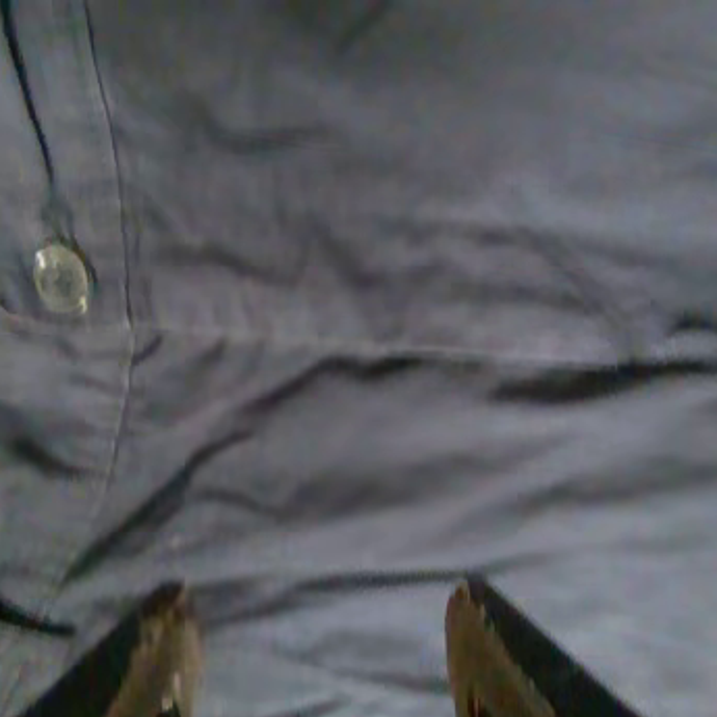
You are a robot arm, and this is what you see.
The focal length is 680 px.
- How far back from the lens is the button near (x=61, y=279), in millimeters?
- approx. 189 millimeters
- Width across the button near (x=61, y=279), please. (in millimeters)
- approx. 15 millimeters
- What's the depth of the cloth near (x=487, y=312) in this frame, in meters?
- approx. 0.202 meters
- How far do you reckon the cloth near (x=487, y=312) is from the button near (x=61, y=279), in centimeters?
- approx. 12.3 centimeters
